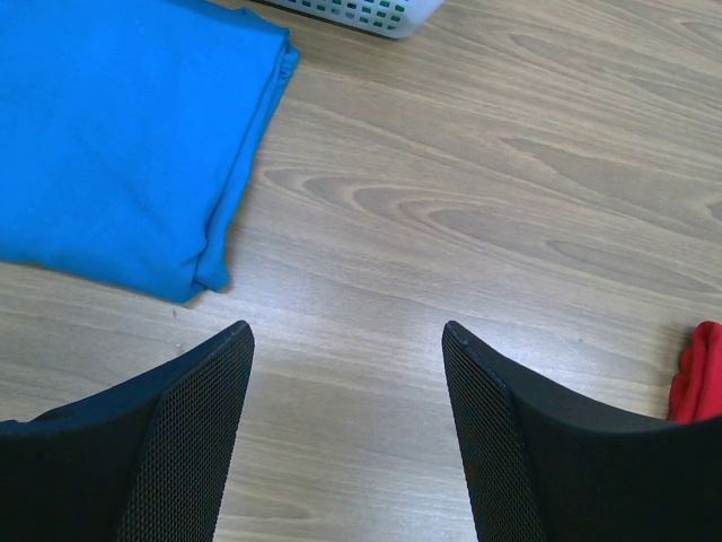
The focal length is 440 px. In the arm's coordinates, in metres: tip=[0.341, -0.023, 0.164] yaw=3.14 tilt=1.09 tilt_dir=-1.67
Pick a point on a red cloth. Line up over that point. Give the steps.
Red cloth: at (695, 394)
Spot straight below the gripper: (313, 350)
Error right in the picture ≈ 0.270 m
Error up in the picture ≈ -0.032 m
Picture right, in the arm's axes = (cos(yaw), sin(yaw)) = (cos(3.14), sin(3.14)) = (-1.000, 0.002)
Picture up, in the arm's axes = (-sin(yaw), cos(yaw)) = (-0.002, -1.000)
Move = error right × picture right + error up × picture up = 0.270 × (-1.000, 0.002) + (-0.032) × (-0.002, -1.000) = (-0.270, 0.033) m
Target = tip + move = (0.341, -0.023) + (-0.270, 0.033) = (0.071, 0.010) m
Distance to move = √((-0.270)² + 0.033²) = 0.272 m
Lined up already (within 0.02 m)? 0.272 ≥ 0.02, so no
